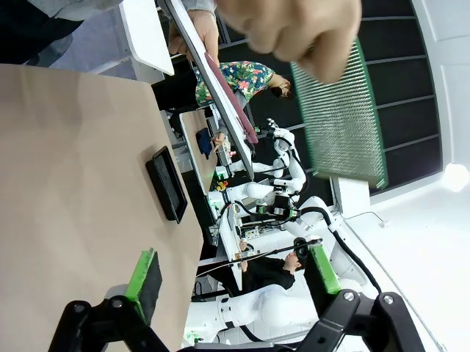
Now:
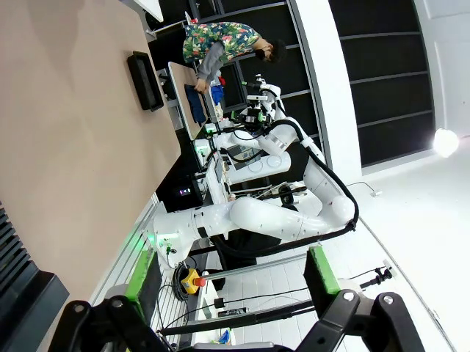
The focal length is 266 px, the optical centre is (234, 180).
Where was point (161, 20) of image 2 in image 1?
[172, 73]
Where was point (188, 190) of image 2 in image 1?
hidden
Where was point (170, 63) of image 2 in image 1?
[181, 115]
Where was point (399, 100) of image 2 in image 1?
[406, 126]
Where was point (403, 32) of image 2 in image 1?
[410, 56]
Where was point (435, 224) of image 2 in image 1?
[444, 254]
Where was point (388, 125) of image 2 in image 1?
[395, 153]
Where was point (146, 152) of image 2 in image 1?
[176, 271]
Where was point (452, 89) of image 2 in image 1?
[459, 113]
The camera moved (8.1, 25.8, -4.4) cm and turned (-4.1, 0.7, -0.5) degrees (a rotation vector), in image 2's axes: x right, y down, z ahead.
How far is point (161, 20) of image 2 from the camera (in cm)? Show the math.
Match in image 1: (172, 73)
Lens distortion: too large to triangulate
Depth by eye ≈ 122.8 cm
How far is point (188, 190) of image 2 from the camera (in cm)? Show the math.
Match in image 1: hidden, so can't triangulate
Depth by eye ≈ 263.4 cm
